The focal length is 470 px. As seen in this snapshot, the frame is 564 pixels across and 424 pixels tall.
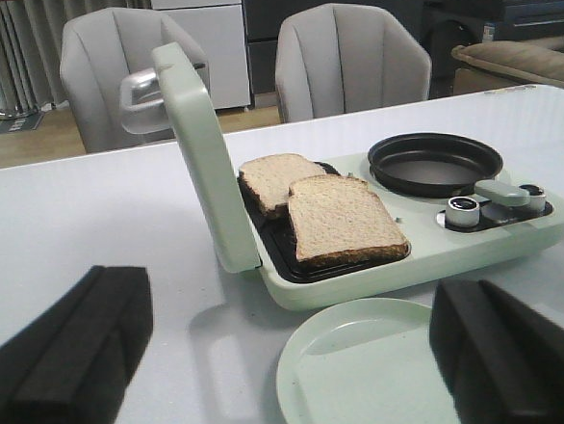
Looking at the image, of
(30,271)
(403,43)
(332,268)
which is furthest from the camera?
(403,43)

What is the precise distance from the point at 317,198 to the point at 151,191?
1.086 ft

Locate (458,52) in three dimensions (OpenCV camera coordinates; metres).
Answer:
(0.695, -0.627, 1.836)

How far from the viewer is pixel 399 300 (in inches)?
17.65

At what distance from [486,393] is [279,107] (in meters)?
1.299

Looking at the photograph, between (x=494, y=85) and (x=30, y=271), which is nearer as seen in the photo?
(x=30, y=271)

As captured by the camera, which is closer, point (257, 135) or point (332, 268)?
point (332, 268)

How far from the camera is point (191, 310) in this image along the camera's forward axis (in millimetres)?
490

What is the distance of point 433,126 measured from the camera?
0.909 meters

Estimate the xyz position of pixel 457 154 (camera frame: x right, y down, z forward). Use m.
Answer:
(0.242, -0.079, 0.646)

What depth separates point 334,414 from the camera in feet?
1.214

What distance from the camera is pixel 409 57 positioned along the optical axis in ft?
4.476

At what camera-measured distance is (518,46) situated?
1.697 m

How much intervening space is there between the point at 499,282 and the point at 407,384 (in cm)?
17.8

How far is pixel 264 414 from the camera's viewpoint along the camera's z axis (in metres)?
0.379

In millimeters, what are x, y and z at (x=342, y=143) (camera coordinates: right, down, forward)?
(111, -127, 867)

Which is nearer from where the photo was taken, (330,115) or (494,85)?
(330,115)

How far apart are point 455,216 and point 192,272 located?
29.6cm

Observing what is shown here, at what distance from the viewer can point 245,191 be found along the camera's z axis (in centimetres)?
57.9

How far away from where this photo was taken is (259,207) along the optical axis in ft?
1.785

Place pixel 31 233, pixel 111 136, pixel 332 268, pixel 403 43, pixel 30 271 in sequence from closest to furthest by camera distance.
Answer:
pixel 332 268 < pixel 30 271 < pixel 31 233 < pixel 403 43 < pixel 111 136

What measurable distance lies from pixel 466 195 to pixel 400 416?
278 millimetres

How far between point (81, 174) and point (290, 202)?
18.29 inches
